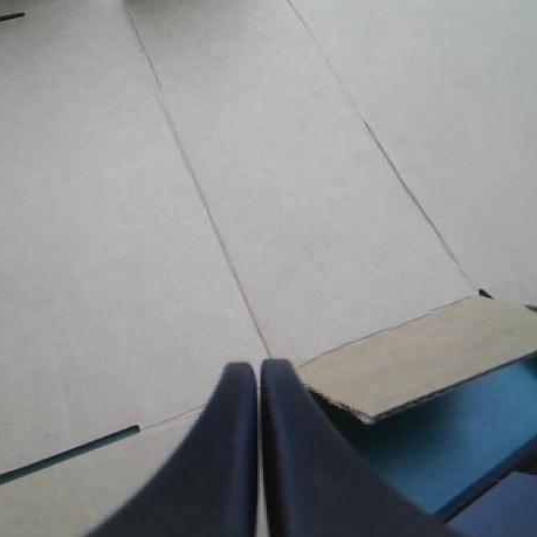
**is the board near (59, 234) on the gripper's right side**
no

**Along the approach axis only, how far from the fingertips to the board near (59, 234) (centimeters)?**
16.9

